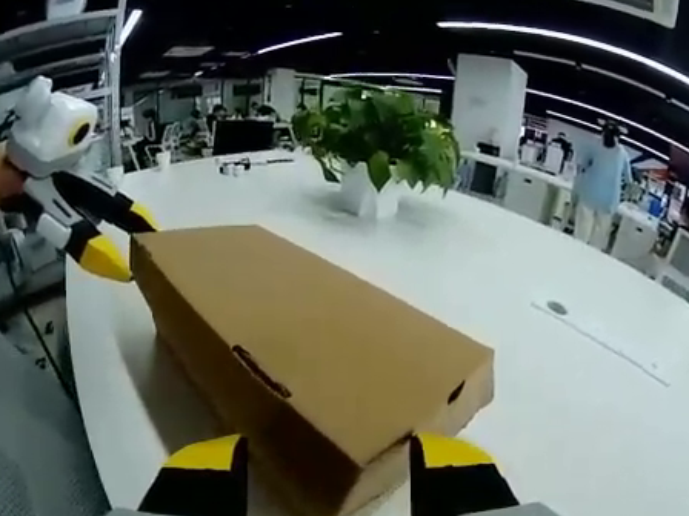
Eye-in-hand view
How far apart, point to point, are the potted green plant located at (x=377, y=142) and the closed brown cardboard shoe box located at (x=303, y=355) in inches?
22.3 inches
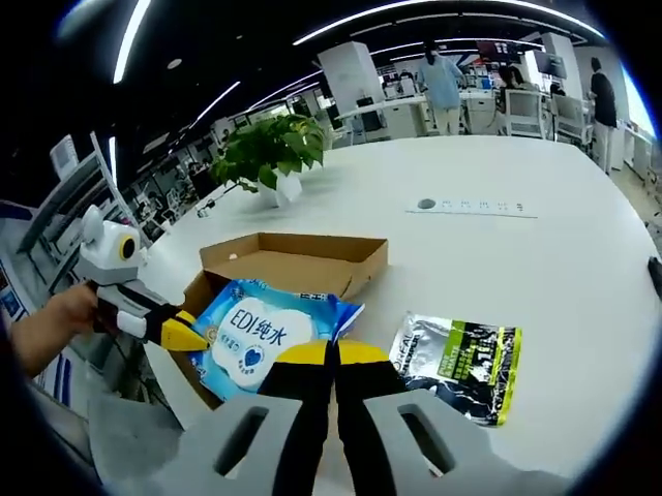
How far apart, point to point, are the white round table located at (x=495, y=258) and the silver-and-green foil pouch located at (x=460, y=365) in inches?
6.9 inches
